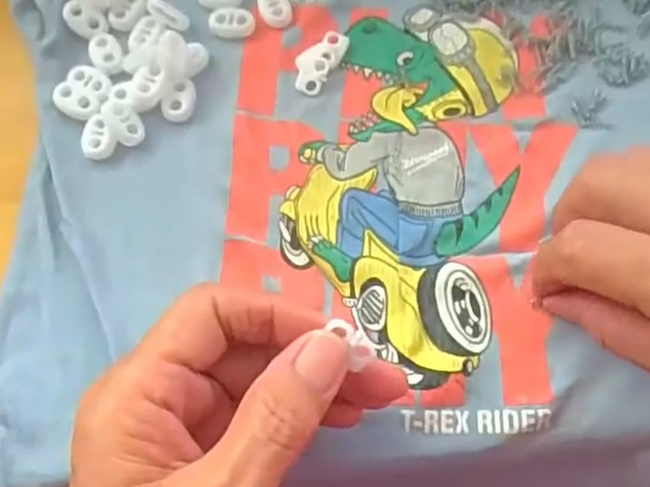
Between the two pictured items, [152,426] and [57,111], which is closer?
[152,426]

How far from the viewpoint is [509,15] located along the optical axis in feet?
1.06

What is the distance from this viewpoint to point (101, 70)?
1.020 feet

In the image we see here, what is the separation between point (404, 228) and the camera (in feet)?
0.92

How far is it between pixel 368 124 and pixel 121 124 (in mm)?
111

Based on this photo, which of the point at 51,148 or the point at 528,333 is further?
the point at 51,148

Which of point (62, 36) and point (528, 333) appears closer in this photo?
point (528, 333)

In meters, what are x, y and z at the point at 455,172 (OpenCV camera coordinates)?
(0.058, -0.031, 0.292)

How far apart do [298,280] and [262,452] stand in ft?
0.34

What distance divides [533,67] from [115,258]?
0.687 ft

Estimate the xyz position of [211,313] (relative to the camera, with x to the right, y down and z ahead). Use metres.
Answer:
(-0.035, 0.021, 0.202)

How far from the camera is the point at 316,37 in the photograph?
0.32m

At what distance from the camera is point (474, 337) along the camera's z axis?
0.26 m

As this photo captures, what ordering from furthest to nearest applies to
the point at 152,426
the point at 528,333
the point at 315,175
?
the point at 315,175, the point at 528,333, the point at 152,426

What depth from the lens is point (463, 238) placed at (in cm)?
28.0

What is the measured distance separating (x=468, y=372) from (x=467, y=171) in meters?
0.09

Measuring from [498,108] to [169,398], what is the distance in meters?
0.20

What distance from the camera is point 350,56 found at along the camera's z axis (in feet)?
1.04

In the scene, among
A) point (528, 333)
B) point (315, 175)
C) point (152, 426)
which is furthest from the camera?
point (315, 175)

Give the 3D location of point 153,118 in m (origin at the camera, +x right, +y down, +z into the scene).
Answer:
(-0.080, -0.058, 0.305)

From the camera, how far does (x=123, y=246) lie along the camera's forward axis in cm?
28.1

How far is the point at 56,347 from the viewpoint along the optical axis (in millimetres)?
267

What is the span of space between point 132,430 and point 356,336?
0.07 meters
